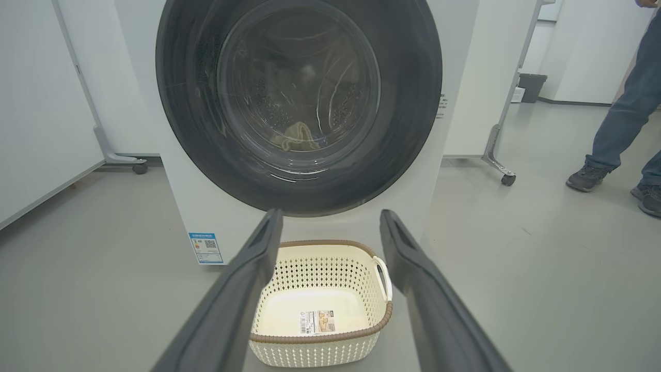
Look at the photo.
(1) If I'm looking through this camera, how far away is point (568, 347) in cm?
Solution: 51.3 cm
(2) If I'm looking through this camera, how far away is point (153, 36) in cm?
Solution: 38.9 cm
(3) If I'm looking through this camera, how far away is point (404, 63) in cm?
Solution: 40.9 cm
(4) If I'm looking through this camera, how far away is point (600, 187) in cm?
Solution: 115.0 cm
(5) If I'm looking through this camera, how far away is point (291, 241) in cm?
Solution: 63.8 cm
